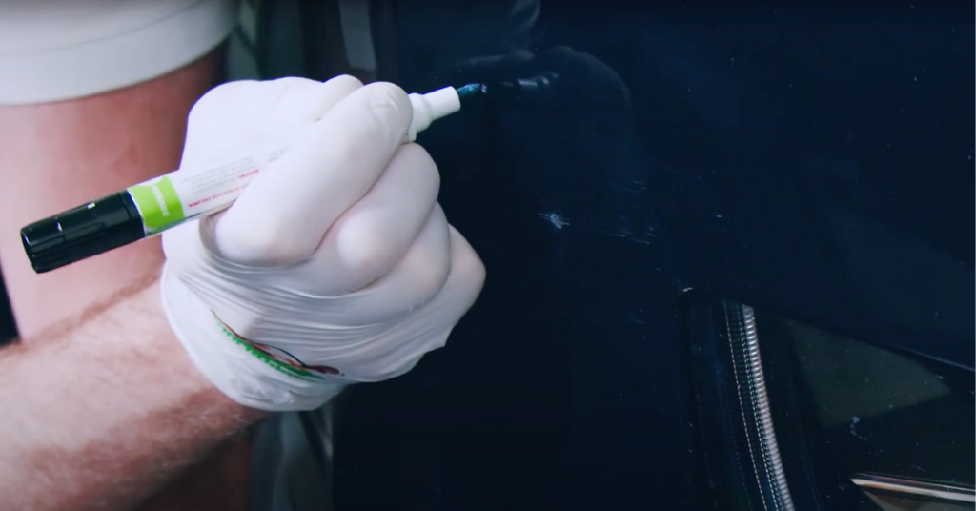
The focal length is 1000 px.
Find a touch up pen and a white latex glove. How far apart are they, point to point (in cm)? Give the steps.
Touch up pen: pixel (180, 194), depth ~ 30.4 cm
White latex glove: pixel (315, 246), depth ~ 31.5 cm
Difference across the image ~ 4.2 cm
Depth difference = 31.5 - 30.4 = 1.1 cm
Total distance = sqrt(difference across the image**2 + depth difference**2) = sqrt(4.2**2 + 1.1**2) = 4.3 cm
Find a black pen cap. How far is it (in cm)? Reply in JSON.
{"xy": [82, 232], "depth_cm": 30.5}
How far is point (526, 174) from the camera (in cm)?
34.0
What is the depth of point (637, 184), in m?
0.311
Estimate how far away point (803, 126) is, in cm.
26.8
